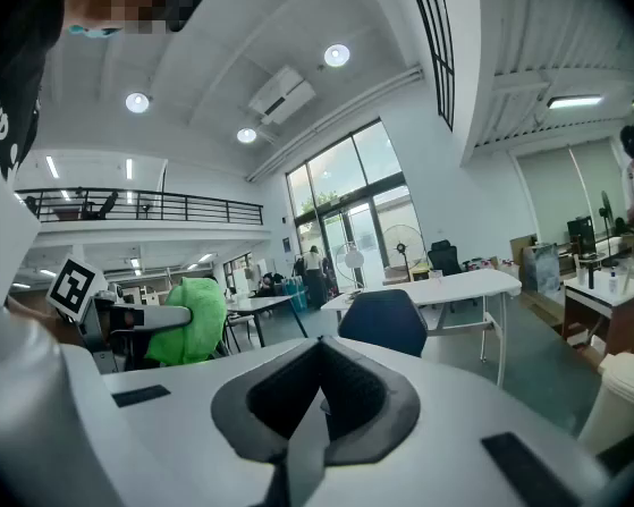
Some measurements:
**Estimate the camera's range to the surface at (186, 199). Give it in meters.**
Roughly 3.887 meters from the viewpoint.

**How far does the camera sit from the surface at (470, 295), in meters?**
The depth is 0.624 meters.

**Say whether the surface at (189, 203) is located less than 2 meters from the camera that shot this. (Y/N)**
N

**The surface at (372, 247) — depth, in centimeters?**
Roughly 407.7 centimeters.

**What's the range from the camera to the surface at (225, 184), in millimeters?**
The surface at (225, 184) sits about 4926 millimeters away.

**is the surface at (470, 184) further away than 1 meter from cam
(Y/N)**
Y

